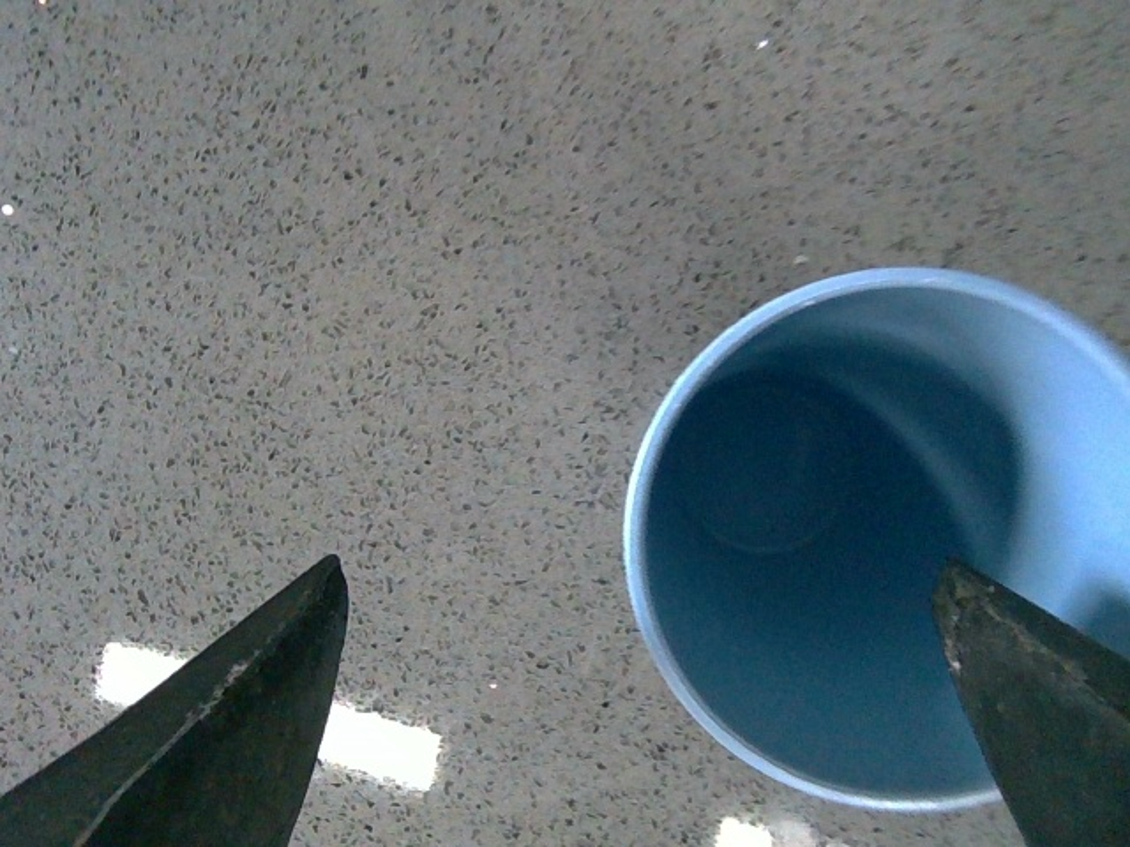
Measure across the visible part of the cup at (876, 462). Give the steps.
Actual size ≈ 7.7 cm
Edge pixels: (876, 270), (876, 809)
Size in the image = 809 − 270 = 539 px
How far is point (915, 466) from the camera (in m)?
0.167
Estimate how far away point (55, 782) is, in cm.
6.1
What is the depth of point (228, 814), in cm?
7.1
